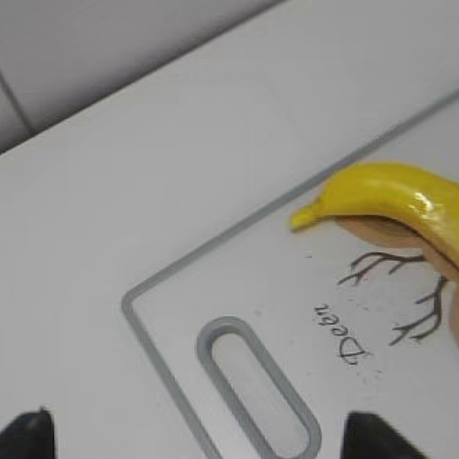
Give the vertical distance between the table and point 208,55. 0.0 inches.
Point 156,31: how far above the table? 0.7 inches.
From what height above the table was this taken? 16.4 inches.
